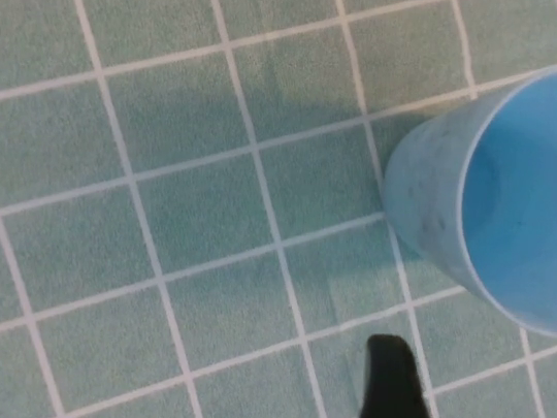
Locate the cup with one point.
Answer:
[521, 196]

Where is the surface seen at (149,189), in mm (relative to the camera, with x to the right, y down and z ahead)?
(-52, -8, 255)

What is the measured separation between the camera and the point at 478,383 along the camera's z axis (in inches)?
11.28

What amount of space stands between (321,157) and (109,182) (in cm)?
8.8

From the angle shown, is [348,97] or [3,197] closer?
[3,197]

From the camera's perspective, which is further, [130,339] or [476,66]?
[476,66]

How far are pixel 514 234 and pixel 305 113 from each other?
10.3 centimetres

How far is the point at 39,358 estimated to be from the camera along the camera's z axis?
24.8 cm

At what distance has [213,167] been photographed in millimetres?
260

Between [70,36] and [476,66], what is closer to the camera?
[70,36]

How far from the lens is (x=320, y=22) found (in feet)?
0.881

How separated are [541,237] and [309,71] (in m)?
0.117

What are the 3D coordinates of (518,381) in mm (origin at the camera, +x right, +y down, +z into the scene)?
(112, 80, 290)

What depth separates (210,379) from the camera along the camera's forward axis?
262mm

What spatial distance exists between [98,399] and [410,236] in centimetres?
14.0

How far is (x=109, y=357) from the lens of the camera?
0.831ft

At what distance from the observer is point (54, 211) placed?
0.248 m

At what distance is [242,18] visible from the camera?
26.2cm
